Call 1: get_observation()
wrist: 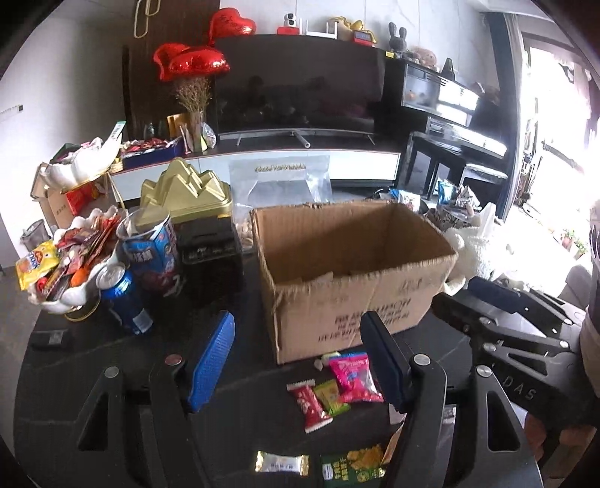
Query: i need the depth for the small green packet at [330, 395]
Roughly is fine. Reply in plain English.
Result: The camera sees the small green packet at [330, 395] at a depth of 24 cm.
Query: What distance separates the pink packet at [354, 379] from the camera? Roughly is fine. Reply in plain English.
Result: Seen from the camera, the pink packet at [354, 379] lies at a depth of 24 cm.
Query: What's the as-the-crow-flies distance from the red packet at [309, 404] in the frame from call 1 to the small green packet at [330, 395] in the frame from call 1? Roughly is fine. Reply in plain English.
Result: The red packet at [309, 404] in the frame from call 1 and the small green packet at [330, 395] in the frame from call 1 sit about 3 cm from each other.
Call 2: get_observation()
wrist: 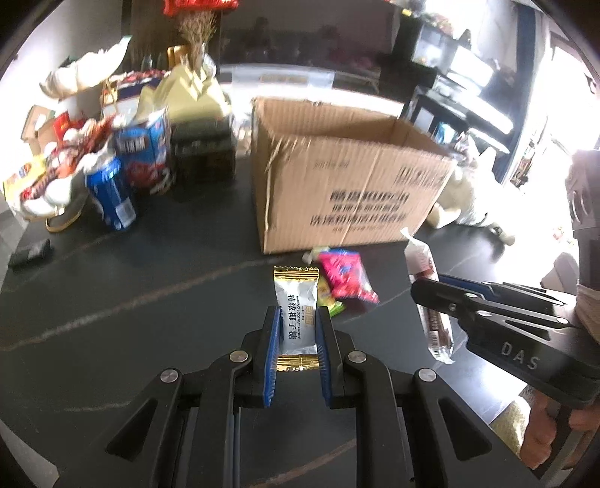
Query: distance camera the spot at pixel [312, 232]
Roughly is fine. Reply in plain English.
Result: Seen from the camera, the spot at pixel [312, 232] lies at a depth of 27 cm.
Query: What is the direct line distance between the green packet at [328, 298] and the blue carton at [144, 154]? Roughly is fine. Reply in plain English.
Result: distance from the green packet at [328, 298] to the blue carton at [144, 154] is roughly 32 cm
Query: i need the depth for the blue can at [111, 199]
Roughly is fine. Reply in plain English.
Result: The blue can at [111, 199] appears at a camera distance of 23 cm.
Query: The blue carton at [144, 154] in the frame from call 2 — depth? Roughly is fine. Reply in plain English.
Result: The blue carton at [144, 154] in the frame from call 2 is at a depth of 26 cm.
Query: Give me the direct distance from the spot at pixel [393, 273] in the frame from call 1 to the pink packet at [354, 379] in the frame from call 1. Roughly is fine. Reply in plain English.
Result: The vector from the spot at pixel [393, 273] in the frame from call 1 to the pink packet at [354, 379] in the frame from call 1 has a length of 14 cm.
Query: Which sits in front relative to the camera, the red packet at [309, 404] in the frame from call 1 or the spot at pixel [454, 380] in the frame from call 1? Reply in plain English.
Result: Of the two, the red packet at [309, 404] in the frame from call 1 and the spot at pixel [454, 380] in the frame from call 1, the one nearest the camera is the spot at pixel [454, 380] in the frame from call 1.
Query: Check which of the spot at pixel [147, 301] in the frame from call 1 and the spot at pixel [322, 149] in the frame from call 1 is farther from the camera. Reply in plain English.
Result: Comparing how far the spot at pixel [147, 301] in the frame from call 1 and the spot at pixel [322, 149] in the frame from call 1 are from the camera, the farther is the spot at pixel [322, 149] in the frame from call 1.
